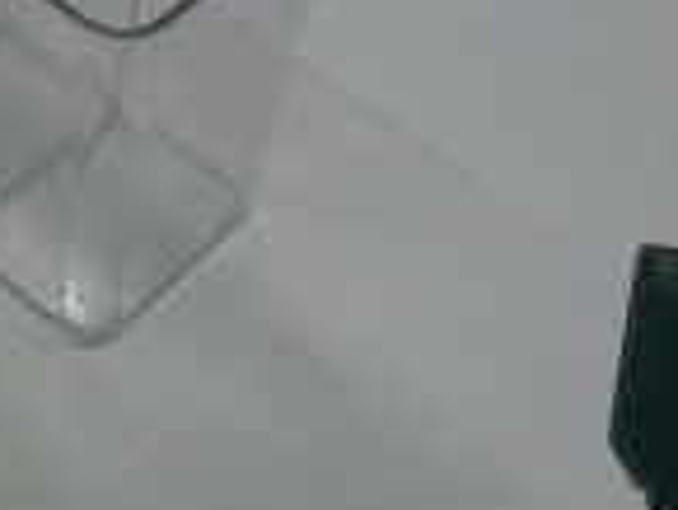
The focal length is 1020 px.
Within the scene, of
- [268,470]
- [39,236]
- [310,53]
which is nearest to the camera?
[39,236]

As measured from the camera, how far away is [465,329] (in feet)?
0.782

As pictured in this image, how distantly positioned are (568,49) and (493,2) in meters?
0.026

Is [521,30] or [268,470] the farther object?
[521,30]

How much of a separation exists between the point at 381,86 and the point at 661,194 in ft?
0.250

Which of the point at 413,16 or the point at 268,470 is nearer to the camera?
the point at 268,470

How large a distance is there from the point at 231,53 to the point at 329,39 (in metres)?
0.122

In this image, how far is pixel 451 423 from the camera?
22.2cm

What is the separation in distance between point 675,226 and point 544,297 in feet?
0.152

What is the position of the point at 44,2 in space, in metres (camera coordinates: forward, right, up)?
(0.139, -0.042, 0.036)

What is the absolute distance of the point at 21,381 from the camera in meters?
0.203

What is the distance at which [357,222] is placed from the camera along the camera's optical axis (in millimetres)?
251

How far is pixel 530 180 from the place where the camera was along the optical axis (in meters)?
0.273

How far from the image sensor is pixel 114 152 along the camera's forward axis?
158 millimetres

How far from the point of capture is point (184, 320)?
0.725ft

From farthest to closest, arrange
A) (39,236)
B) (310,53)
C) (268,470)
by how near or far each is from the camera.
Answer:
(310,53) > (268,470) > (39,236)

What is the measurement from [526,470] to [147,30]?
12.6 centimetres

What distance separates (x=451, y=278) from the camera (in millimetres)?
246

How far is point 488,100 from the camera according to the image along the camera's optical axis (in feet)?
0.946

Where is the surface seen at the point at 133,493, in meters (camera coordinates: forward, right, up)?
(0.195, -0.040, -0.046)

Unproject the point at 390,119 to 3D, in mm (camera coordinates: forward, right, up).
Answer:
(276, 12, 36)

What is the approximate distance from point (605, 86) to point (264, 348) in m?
0.137

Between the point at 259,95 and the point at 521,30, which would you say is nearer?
the point at 259,95
